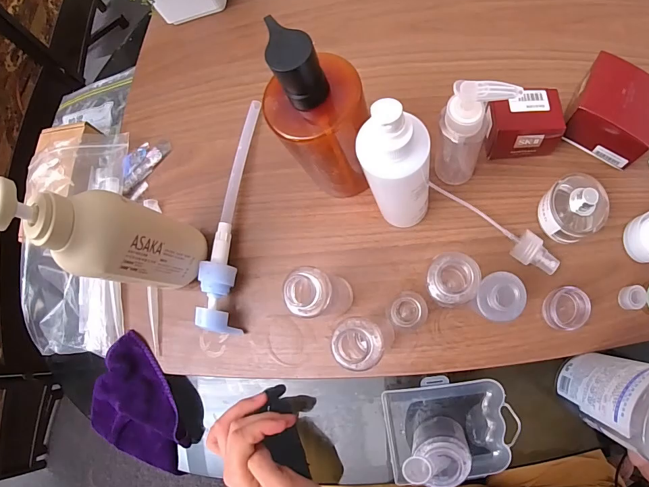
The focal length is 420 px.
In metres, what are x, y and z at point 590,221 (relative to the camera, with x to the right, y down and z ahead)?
(0.217, -0.017, 0.290)

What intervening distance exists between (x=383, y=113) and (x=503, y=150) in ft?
0.619

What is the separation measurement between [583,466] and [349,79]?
1.989ft

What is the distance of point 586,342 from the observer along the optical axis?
0.314m

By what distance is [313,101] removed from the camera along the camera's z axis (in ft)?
0.817

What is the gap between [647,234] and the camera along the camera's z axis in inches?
11.48

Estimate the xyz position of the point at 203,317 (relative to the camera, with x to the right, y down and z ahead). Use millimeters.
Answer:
(-113, 66, 365)

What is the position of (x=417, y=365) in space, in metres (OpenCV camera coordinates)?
(0.079, 0.109, 0.350)

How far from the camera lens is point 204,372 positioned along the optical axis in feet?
1.290

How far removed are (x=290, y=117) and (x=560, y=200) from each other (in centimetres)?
22.2

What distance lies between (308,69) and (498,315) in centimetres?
20.2

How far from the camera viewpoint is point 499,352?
13.11 inches

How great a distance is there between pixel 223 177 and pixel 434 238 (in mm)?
224

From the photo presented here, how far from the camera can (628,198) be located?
327mm

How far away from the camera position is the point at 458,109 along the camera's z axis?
25.2cm

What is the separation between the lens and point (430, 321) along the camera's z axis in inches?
13.89

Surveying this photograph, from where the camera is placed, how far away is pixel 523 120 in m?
0.302
